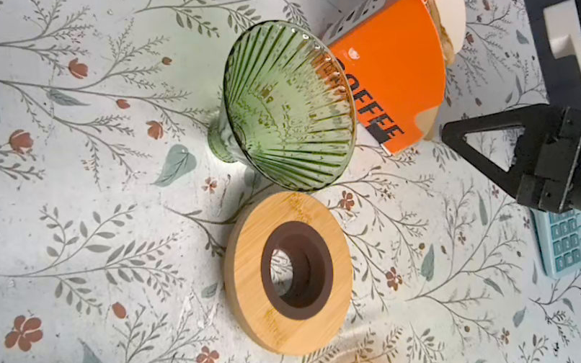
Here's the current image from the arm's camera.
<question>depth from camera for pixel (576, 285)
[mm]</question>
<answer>about 605 mm</answer>
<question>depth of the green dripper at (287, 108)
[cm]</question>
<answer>about 33.0 cm</answer>
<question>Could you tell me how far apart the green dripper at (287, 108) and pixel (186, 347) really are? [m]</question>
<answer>about 0.157 m</answer>
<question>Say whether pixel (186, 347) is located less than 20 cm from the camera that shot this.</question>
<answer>no</answer>
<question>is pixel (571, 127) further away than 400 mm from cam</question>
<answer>no</answer>
